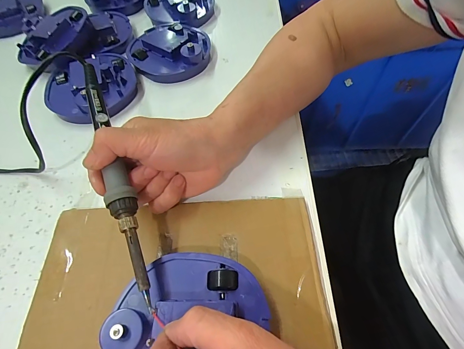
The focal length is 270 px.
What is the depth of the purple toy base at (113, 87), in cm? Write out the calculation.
Endpoints: (44, 90), (138, 90)
Actual size ≈ 11.4 cm
Size in pixels = 138 − 44 = 94 px
Distance from the camera = focal length × actual size / size in pixels = 270 × 11.4 / 94 = 32.7 cm
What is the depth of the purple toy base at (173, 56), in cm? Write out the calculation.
Endpoints: (126, 51), (211, 51)
Actual size ≈ 11.5 cm
Size in pixels = 211 − 126 = 85 px
Distance from the camera = focal length × actual size / size in pixels = 270 × 11.5 / 85 = 36.5 cm
